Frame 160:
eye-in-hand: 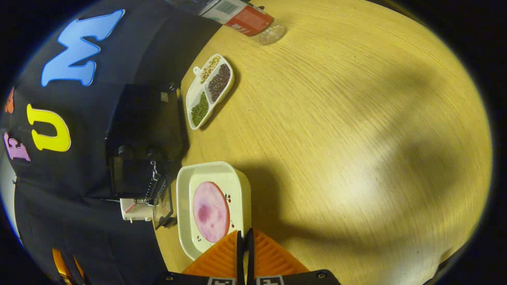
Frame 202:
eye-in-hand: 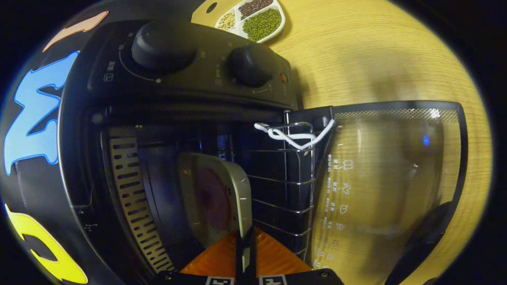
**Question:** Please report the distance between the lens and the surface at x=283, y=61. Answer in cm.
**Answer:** ~15 cm.

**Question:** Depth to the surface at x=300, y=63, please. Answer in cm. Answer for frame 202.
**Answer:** ~17 cm.

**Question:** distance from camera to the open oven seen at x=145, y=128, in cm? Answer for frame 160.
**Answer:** ~30 cm.

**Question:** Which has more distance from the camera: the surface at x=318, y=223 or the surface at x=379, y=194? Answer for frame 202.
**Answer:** The surface at x=318, y=223.

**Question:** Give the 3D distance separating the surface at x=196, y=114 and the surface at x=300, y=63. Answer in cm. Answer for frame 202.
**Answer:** ~14 cm.

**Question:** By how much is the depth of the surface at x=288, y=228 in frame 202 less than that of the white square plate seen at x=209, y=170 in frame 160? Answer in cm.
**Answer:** 5 cm.

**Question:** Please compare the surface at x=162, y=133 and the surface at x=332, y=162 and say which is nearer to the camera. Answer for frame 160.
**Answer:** The surface at x=332, y=162.

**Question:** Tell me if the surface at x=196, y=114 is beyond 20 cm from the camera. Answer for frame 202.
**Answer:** Nope.

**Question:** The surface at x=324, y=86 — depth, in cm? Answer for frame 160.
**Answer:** ~15 cm.

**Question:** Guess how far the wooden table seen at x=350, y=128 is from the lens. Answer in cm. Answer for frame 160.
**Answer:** ~13 cm.

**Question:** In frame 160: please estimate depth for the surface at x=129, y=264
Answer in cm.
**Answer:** ~67 cm.

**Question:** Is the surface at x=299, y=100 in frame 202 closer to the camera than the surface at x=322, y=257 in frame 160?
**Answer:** Nope.

